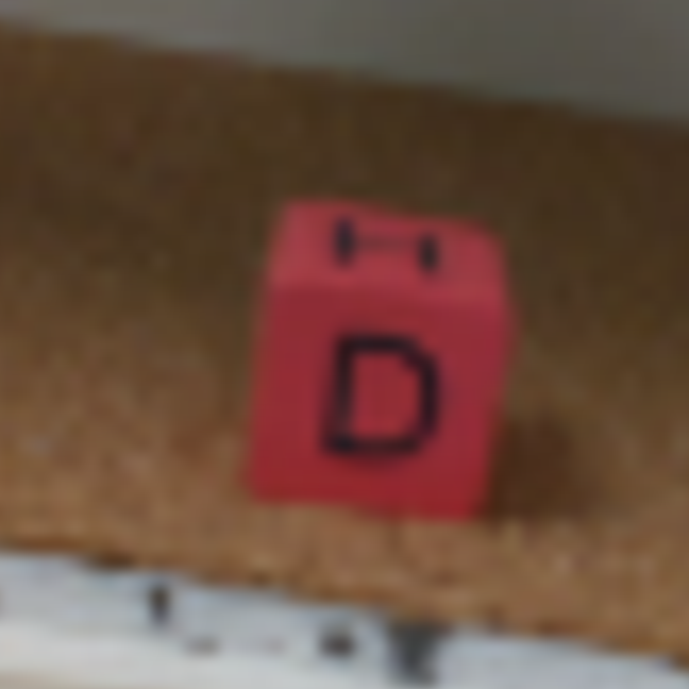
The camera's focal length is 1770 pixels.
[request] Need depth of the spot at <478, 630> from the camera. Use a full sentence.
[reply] The camera depth at the spot at <478, 630> is 23.4 cm.
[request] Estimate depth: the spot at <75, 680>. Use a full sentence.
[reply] The depth of the spot at <75, 680> is 23.2 cm.
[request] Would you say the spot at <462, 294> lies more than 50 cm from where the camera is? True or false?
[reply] False.
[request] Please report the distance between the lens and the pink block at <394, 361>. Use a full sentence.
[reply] Measured from the camera, the pink block at <394, 361> is 24.7 cm away.
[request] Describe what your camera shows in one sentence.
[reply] A blurry close-up shows a red block with a dark letter D on its front and another dark marking on top, sitting on a brown, speckled surface with a pale, dark-spotted area below it and grey behind.
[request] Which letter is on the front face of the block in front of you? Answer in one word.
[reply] D
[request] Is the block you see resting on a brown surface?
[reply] Yes, it is.
